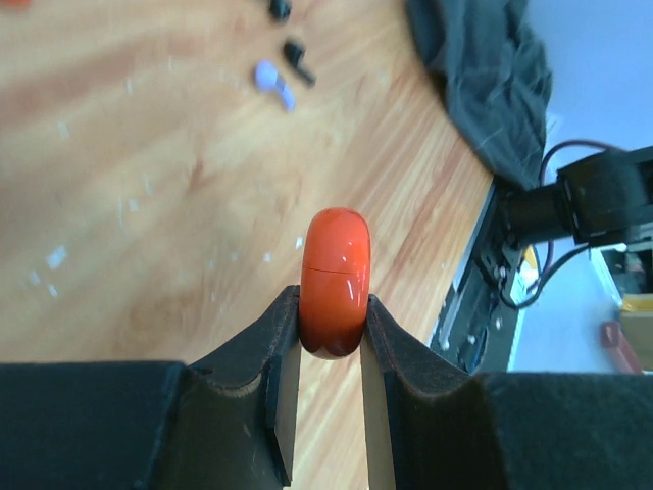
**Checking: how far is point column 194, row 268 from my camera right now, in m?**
It's 0.19 m away.

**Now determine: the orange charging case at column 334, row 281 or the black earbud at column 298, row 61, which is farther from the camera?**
the black earbud

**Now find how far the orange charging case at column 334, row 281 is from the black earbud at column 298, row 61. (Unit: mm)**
roughly 213 mm

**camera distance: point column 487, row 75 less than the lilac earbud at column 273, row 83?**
No.

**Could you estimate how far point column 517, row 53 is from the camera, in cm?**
Maybe 49 cm.

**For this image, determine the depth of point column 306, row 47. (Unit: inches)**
Point column 306, row 47 sits about 11 in away.

